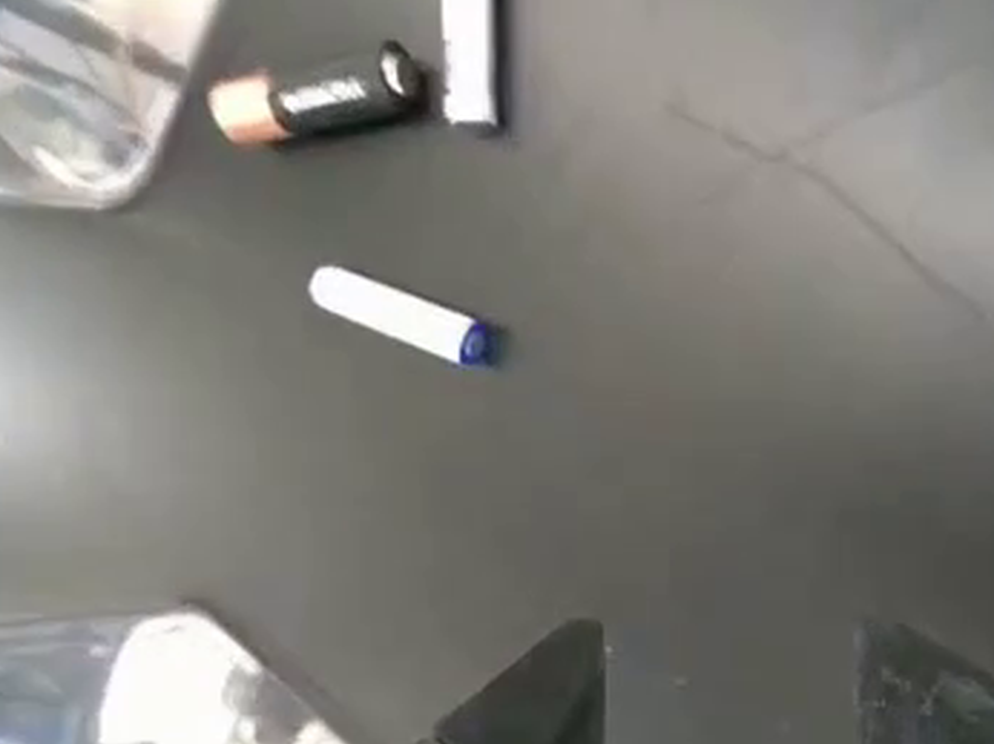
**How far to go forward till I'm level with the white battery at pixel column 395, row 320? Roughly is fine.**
Roughly 4 in.

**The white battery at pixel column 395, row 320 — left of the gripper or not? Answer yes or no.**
Yes.

